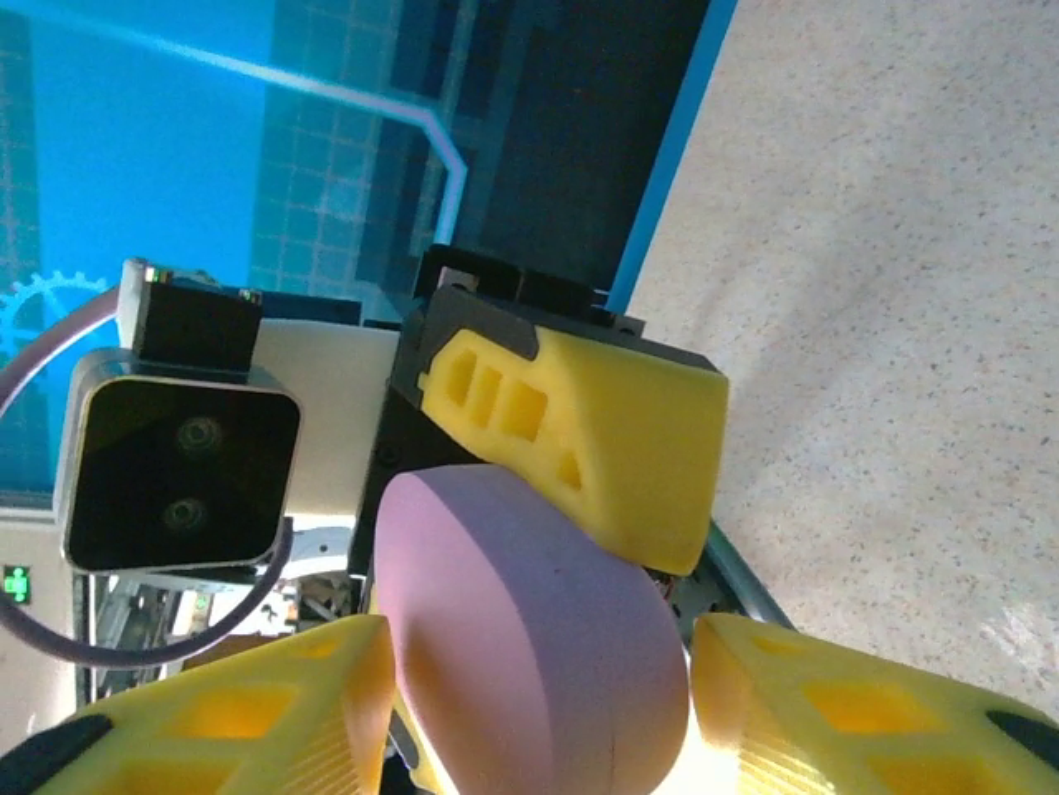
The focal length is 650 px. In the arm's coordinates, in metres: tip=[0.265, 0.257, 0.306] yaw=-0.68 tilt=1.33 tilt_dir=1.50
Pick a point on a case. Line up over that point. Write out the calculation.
Case: pixel (530, 631)
Going straight down, the gripper lands at: (541, 644)
Error right in the picture ≈ 0.016 m
Error up in the picture ≈ -0.001 m
Picture right, in the arm's axes = (cos(yaw), sin(yaw)) = (cos(-0.68), sin(-0.68)) = (0.778, -0.629)
Picture up, in the arm's axes = (-sin(yaw), cos(yaw)) = (0.629, 0.778)
Move = error right × picture right + error up × picture up = 0.016 × (0.778, -0.629) + (-0.001) × (0.629, 0.778) = (0.012, -0.011) m
New position = tip + move = (0.265, 0.257) + (0.012, -0.011) = (0.277, 0.246) m
Distance to move = √(0.012² + (-0.011)²) = 0.016 m
Lined up already (within 0.02 m)? 0.016 < 0.02, so yes
